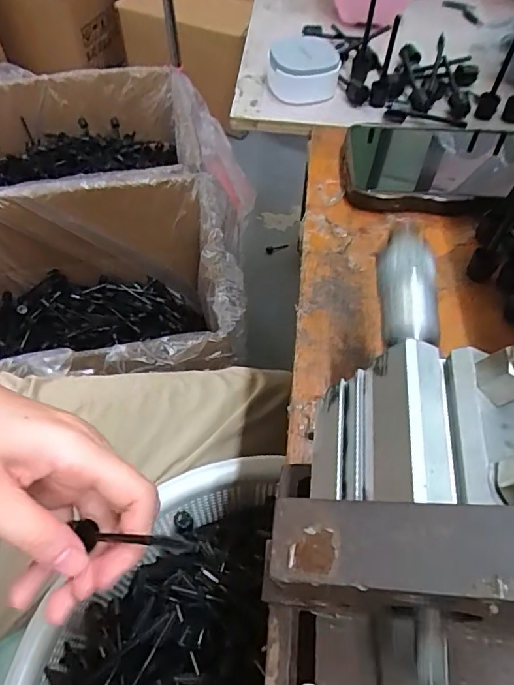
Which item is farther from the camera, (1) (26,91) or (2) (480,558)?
(1) (26,91)

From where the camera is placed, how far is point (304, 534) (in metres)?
0.12

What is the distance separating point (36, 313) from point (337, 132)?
2.053 ft

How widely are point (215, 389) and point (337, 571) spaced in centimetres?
33.0

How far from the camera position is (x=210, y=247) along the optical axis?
65.9 centimetres

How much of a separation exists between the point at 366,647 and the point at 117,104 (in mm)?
1036

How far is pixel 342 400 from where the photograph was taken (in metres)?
0.17

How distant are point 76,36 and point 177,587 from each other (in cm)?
164.3

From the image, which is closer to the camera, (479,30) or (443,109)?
(443,109)

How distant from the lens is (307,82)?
0.38 metres

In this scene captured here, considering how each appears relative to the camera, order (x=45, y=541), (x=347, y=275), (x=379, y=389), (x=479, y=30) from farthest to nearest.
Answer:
(x=479, y=30), (x=347, y=275), (x=45, y=541), (x=379, y=389)

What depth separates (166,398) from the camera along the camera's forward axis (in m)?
0.42

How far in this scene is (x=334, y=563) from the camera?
4.46 inches

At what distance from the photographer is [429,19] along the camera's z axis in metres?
0.48

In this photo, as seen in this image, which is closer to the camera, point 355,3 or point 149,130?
point 355,3

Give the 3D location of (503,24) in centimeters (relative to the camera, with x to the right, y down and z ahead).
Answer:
(21.8, -28.1, 42.8)

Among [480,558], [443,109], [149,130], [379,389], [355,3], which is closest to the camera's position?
[480,558]

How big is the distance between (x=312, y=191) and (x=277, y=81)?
4.95 inches

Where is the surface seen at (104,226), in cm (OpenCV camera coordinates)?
(-24.3, -18.5, 77.2)

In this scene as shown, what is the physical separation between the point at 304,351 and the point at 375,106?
243 mm

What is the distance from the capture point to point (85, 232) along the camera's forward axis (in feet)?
2.54

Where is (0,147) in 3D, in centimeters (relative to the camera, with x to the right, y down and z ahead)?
(-51.5, -39.4, 97.5)

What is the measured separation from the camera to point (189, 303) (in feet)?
3.00
